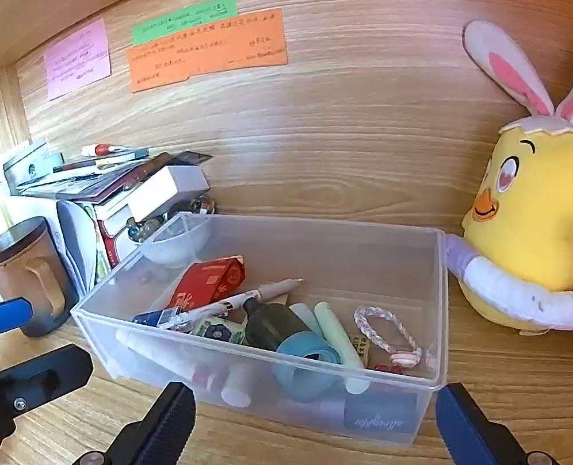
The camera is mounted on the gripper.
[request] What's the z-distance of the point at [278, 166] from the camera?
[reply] 403 mm
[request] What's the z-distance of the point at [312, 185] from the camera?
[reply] 401 mm
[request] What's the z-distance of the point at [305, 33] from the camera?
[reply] 324 mm
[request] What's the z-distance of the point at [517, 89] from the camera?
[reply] 249 mm
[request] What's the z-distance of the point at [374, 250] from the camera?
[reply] 301 mm
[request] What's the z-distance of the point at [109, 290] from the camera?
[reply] 266 mm
